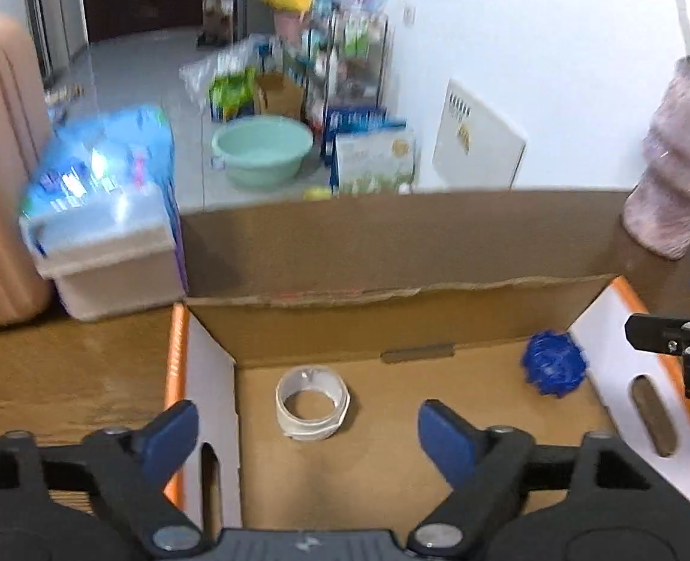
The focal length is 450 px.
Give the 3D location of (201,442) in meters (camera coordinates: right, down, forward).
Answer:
(-0.074, 0.084, 0.215)

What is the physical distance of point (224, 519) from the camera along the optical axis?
0.21m

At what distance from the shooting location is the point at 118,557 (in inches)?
1.87

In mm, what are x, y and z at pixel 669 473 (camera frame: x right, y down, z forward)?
(239, 135, 239)

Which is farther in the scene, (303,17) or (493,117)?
(303,17)

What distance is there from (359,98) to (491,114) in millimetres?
871

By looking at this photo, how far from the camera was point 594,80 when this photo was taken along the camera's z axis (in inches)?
30.96

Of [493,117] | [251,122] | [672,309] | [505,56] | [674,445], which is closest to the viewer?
[674,445]

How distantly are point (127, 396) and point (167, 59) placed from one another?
358.3 centimetres

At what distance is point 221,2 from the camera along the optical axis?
120.00 inches

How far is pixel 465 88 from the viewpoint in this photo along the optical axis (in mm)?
1265

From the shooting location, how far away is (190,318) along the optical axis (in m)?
0.25

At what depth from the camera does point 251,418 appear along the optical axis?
0.28 m

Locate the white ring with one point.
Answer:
[313, 402]

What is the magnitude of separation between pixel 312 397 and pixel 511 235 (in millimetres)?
293

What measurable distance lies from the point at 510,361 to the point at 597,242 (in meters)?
0.25

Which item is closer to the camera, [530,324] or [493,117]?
[530,324]

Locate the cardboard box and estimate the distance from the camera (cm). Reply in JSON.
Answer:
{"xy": [402, 311], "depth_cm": 30.7}

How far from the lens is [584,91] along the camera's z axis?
82.4 cm
